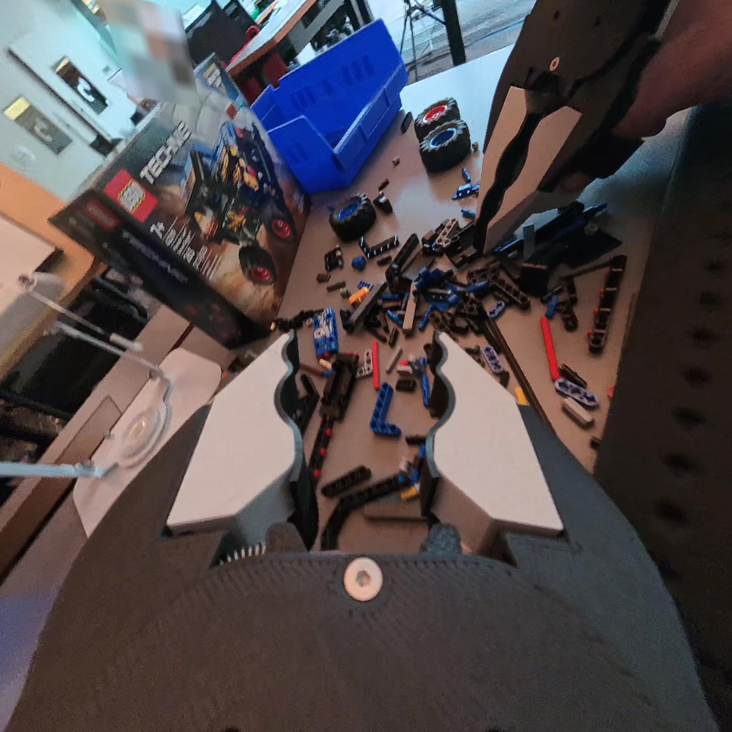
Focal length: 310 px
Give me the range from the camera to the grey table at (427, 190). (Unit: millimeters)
353
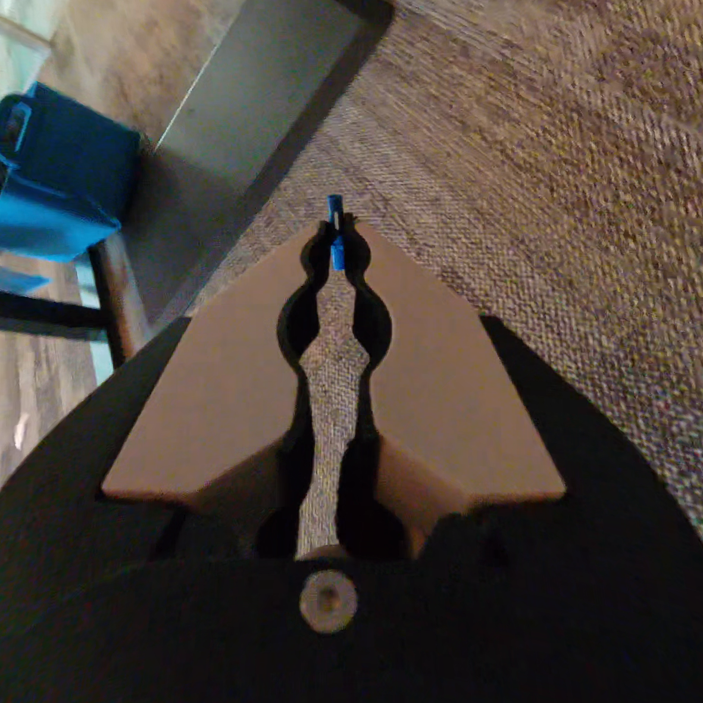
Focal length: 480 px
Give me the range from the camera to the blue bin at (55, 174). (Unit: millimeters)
1039
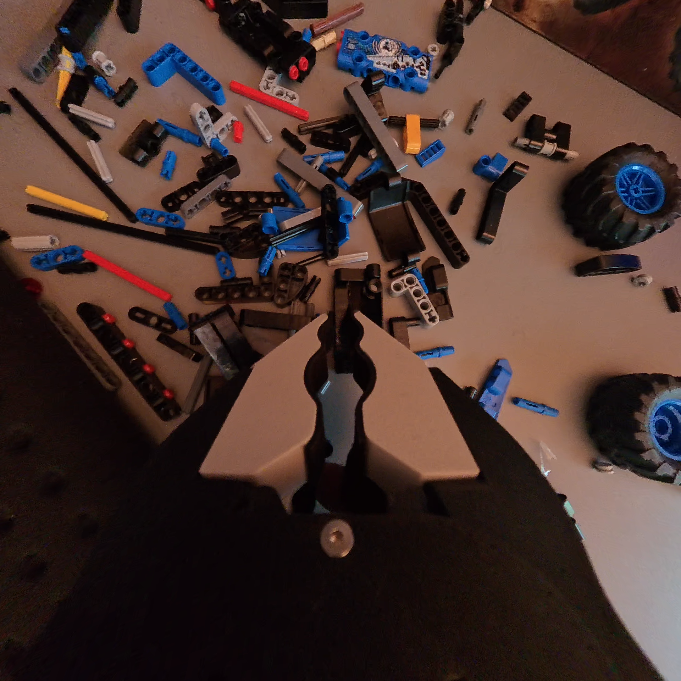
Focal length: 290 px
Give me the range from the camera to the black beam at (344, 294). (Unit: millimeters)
151
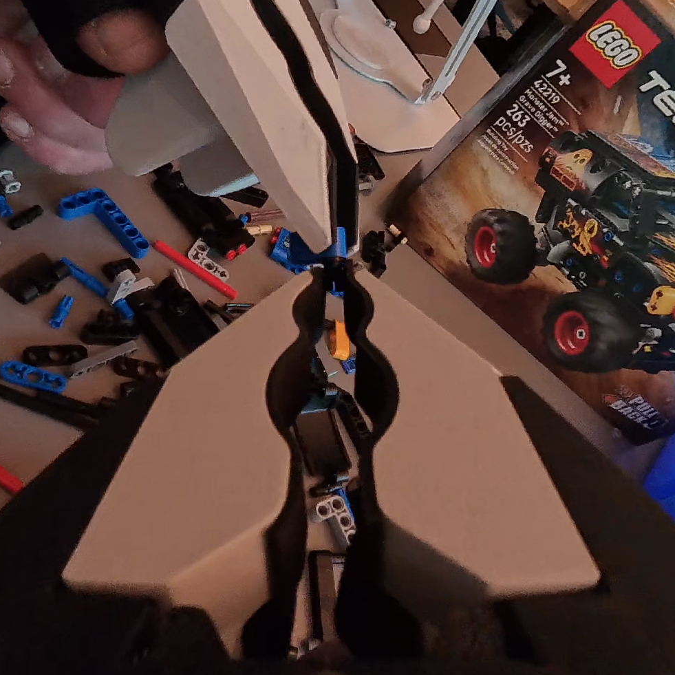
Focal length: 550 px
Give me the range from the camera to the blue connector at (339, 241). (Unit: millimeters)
142
